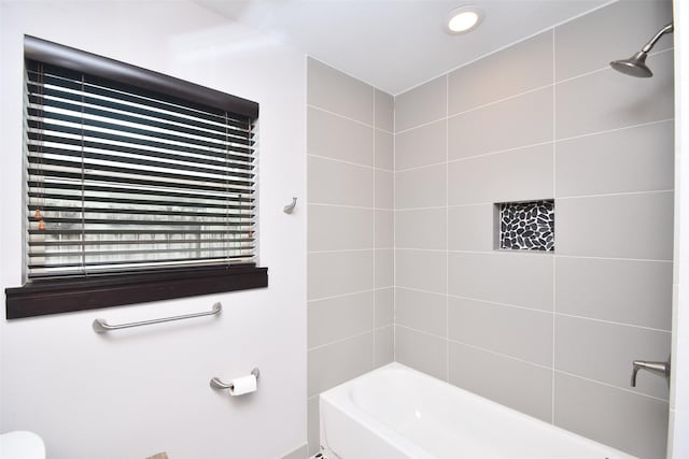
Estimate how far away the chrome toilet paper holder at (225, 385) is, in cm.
138.7
